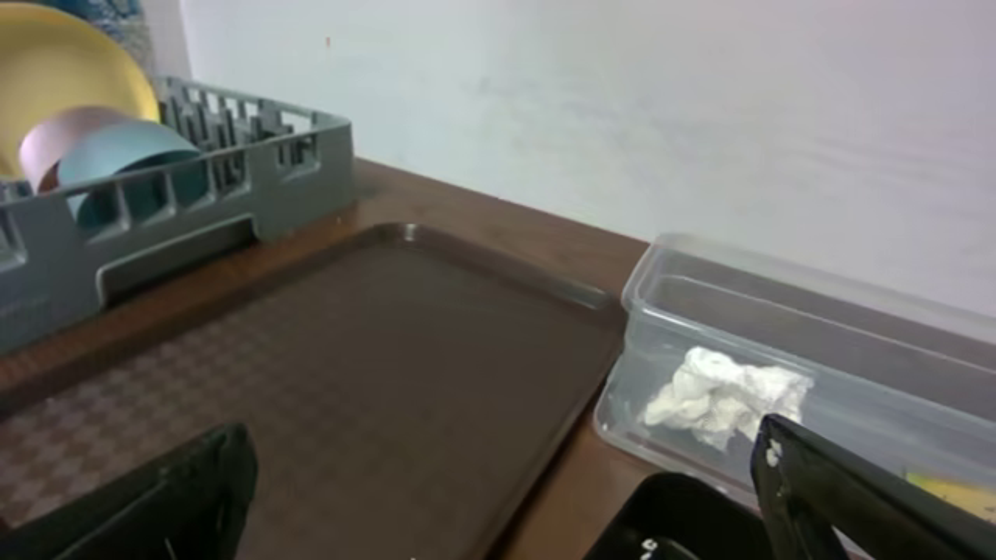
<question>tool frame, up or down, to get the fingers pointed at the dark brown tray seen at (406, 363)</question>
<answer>down</answer>
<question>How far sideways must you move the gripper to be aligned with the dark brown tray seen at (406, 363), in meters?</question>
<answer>0.066 m to the left</answer>
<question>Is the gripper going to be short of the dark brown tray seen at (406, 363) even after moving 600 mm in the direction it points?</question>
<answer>no</answer>
